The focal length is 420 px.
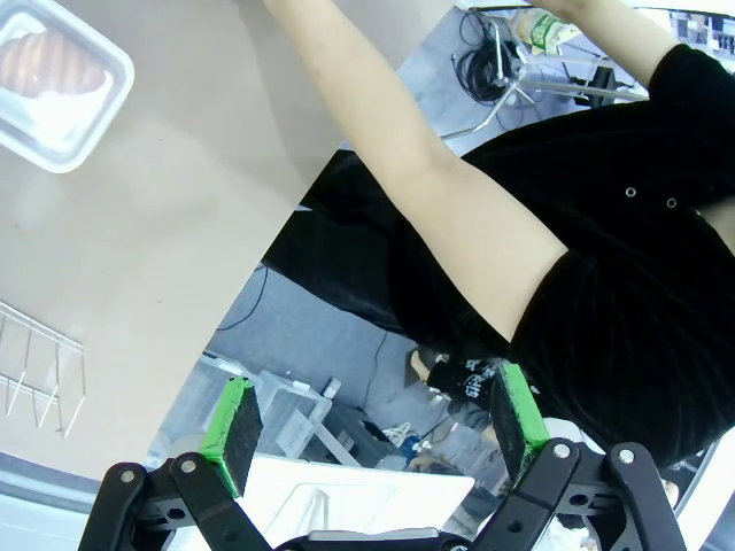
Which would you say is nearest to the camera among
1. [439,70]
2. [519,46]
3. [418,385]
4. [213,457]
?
[213,457]

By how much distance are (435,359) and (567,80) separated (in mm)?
2087

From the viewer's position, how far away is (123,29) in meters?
0.333

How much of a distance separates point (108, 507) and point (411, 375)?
8.349ft

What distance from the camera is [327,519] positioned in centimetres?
87.3

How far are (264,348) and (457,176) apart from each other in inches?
60.93

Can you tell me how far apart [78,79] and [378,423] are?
2.455 m

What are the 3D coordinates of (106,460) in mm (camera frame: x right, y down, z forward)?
(-382, 259, 488)

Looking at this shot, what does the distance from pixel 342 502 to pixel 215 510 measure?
0.987 metres

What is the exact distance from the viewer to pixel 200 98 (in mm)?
424

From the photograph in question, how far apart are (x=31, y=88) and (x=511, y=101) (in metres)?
2.528

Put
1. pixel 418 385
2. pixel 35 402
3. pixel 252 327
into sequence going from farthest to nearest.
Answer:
pixel 418 385, pixel 252 327, pixel 35 402

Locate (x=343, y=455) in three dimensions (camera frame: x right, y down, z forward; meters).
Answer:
(-0.117, 0.840, 1.936)

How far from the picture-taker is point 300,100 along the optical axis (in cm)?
50.8

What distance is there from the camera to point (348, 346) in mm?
2087

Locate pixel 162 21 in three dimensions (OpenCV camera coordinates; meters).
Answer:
(-0.226, -0.289, 0.356)

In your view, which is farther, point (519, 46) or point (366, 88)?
point (519, 46)

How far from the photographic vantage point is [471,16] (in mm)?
1838

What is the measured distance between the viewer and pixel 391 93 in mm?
344

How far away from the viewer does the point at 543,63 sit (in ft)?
7.197

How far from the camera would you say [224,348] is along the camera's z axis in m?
1.626

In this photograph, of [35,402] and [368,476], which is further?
[368,476]

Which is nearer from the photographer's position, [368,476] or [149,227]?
[149,227]
